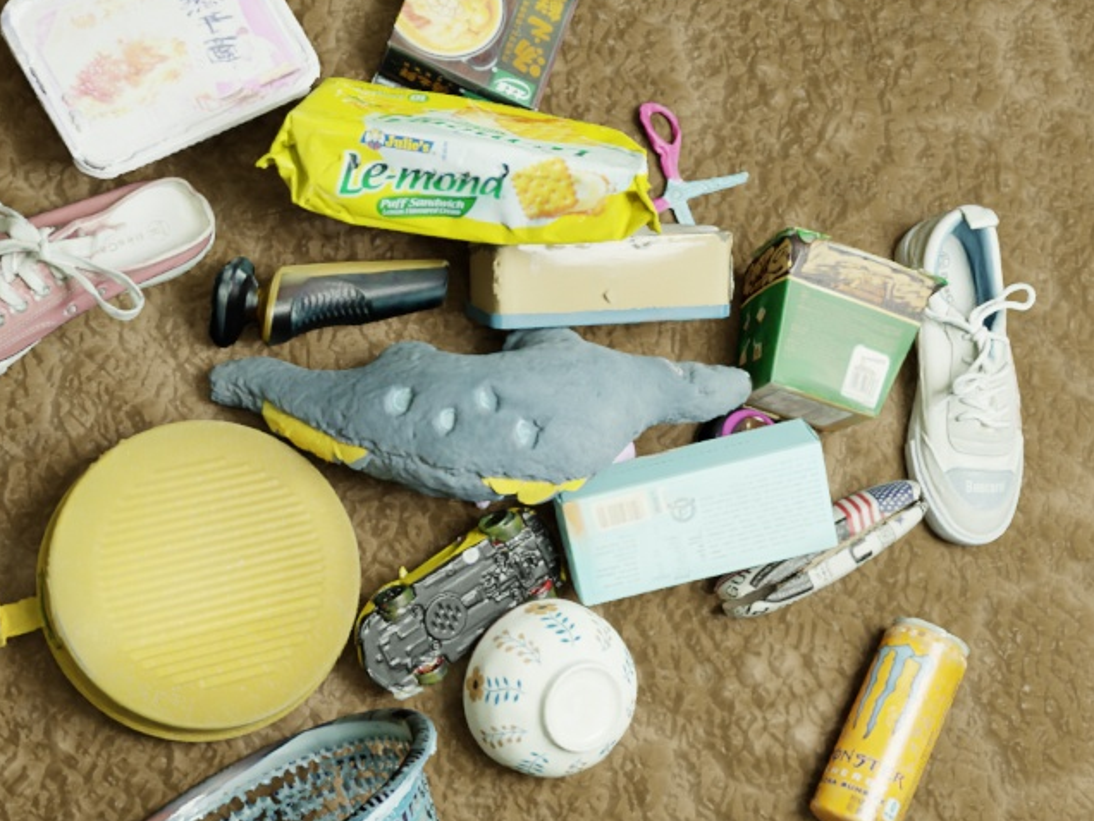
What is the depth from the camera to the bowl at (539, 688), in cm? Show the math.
Edge pixels: (551, 598), (551, 778)
True size across the view ≈ 11.3 cm
Size in pixels = 778 − 598 = 180 px
Focal length ≈ 1580 px
Distance from the camera = focal length × true size ÷ size in pixels = 1580 × 11.3 ÷ 180 = 99.2 cm
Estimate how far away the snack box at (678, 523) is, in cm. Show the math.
Edge pixels: (562, 543), (826, 479)
True size across the view ≈ 17.6 cm
Size in pixels = √((826 − 562)² + (543 − 479)²) = 272 px
Distance from the camera = focal length × true size ÷ size in pixels = 1580 × 17.6 ÷ 272 = 102.2 cm
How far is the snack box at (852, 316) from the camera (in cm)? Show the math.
Edge pixels: (738, 279), (914, 343)
True size across the view ≈ 12.8 cm
Size in pixels = √((914 − 738)² + (343 − 279)²) = 187 px
Distance from the camera = focal length × true size ÷ size in pixels = 1580 × 12.8 ÷ 187 = 108.1 cm
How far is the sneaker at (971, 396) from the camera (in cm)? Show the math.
Edge pixels: (961, 206), (978, 545)
True size across the view ≈ 23.9 cm
Size in pixels = √((978 − 961)² + (545 − 206)²) = 339 px
Distance from the camera = focal length × true size ÷ size in pixels = 1580 × 23.9 ÷ 339 = 111.4 cm
